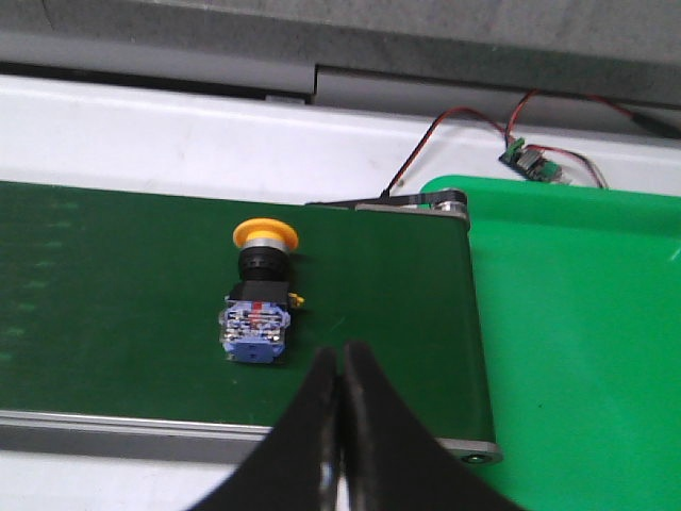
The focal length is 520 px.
the spot at pixel x=119, y=82/the spot at pixel x=330, y=448 farther from lens: the spot at pixel x=119, y=82
depth of the spot at pixel x=469, y=134: 20.2 inches
lens-to-spot at pixel x=494, y=317 distance: 15.3 inches
depth order the spot at pixel x=68, y=353 vs the spot at pixel x=310, y=481 - farther: the spot at pixel x=68, y=353
the spot at pixel x=434, y=311 depth from viewpoint: 12.3 inches
distance the spot at pixel x=469, y=134 to the spot at pixel x=434, y=311: 10.1 inches
